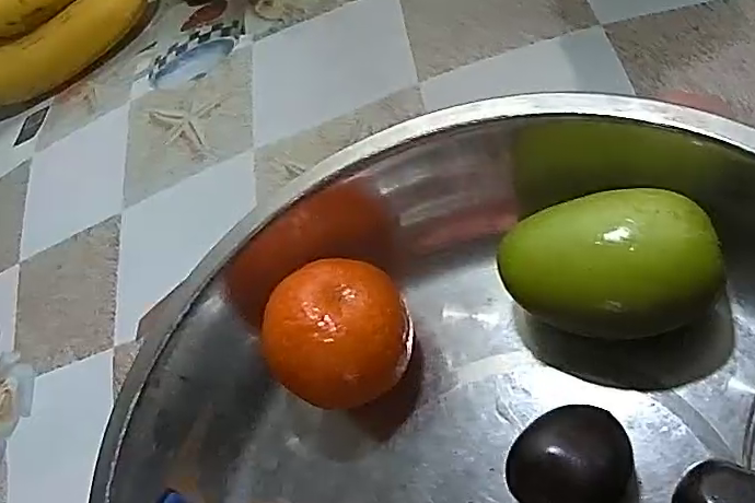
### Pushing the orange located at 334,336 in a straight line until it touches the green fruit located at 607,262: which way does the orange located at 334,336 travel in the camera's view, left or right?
right

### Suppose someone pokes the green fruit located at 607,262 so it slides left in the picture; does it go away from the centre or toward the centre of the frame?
toward the centre

